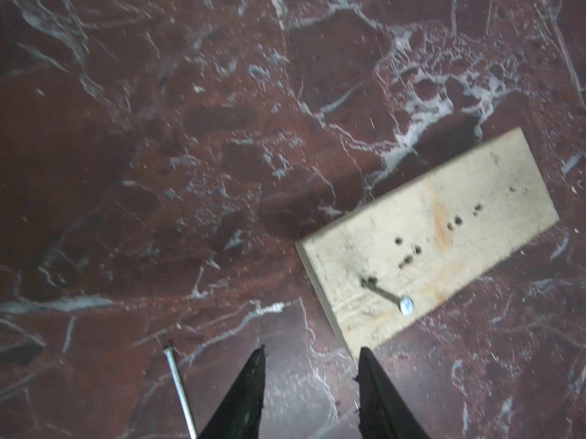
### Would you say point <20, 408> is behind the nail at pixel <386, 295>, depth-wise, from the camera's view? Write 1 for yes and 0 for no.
1

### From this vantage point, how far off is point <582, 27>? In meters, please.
0.256

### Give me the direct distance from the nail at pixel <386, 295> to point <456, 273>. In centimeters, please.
7.6

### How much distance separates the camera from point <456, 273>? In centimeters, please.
16.9

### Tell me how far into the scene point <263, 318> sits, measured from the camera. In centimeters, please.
18.8

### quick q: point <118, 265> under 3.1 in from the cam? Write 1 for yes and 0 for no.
0

